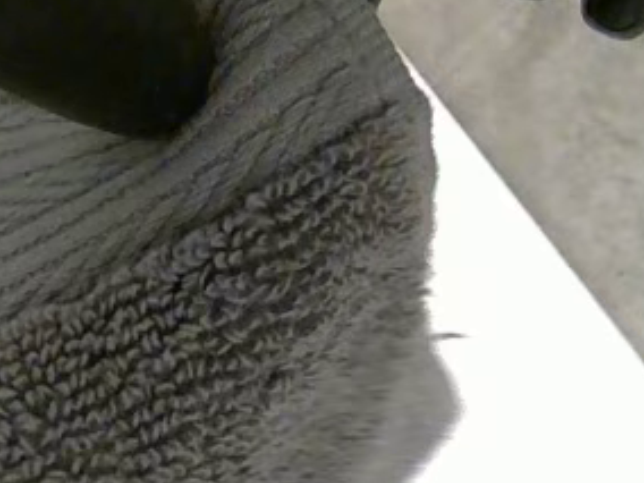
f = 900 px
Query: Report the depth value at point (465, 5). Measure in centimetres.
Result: Roughly 69 centimetres from the viewpoint.
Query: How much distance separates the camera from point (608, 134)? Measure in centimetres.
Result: Depth: 63 centimetres.
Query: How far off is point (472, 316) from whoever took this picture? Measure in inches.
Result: Close to 21 inches.
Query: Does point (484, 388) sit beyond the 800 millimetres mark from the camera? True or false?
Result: false
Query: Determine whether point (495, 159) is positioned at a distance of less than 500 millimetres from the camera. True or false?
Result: false
